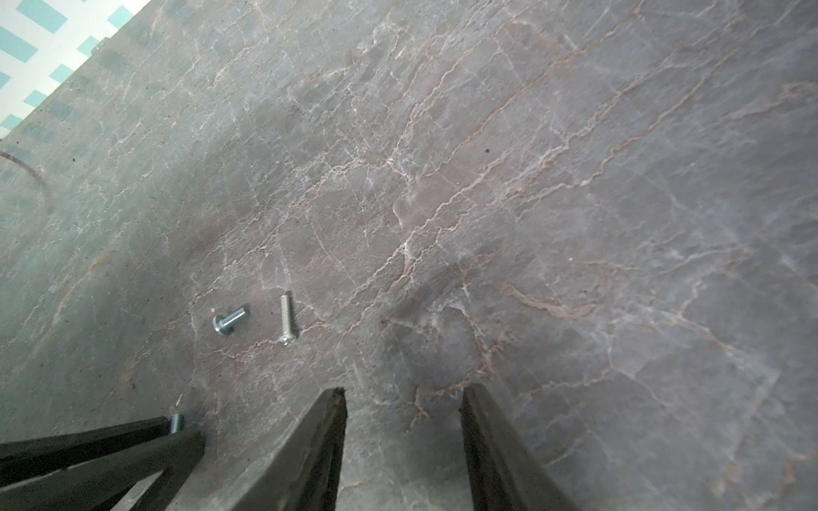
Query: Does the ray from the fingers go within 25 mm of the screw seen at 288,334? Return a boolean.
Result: false
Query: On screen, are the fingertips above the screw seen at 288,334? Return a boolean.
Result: false
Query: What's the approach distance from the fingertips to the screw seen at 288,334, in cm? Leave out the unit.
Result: 4.6
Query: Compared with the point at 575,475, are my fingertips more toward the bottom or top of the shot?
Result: top
